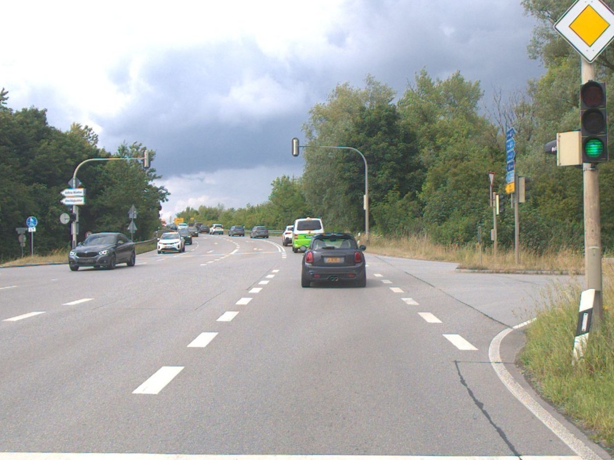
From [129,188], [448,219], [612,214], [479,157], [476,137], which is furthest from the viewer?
[129,188]

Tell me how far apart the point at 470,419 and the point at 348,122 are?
5873 centimetres

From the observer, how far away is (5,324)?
515 inches

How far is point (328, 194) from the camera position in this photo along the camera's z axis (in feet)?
228

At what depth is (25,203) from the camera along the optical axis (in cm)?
6539

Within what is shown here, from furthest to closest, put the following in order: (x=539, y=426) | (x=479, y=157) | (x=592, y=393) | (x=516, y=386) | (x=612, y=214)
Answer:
(x=479, y=157)
(x=612, y=214)
(x=516, y=386)
(x=592, y=393)
(x=539, y=426)

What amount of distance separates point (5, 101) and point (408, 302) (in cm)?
6403

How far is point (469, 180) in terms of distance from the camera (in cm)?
4683

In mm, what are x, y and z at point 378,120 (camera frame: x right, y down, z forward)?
(5583, -8214, 61240)

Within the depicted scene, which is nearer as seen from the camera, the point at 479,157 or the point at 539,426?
the point at 539,426

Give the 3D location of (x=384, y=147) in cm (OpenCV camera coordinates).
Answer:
(574, -585, 5811)

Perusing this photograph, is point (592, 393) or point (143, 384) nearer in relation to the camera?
point (592, 393)

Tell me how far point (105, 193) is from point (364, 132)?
2812cm

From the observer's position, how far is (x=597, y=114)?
38055 millimetres

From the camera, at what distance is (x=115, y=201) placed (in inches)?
2948

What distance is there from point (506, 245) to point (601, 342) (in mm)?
30649

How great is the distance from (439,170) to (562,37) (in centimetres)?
4473

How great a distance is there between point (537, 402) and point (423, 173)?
51.9 metres

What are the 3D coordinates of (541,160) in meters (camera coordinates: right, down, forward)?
(12.68, -3.59, 42.10)

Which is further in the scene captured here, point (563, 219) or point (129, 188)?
point (129, 188)

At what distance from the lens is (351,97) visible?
72469mm

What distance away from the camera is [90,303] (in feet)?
55.2

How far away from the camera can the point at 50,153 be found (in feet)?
239
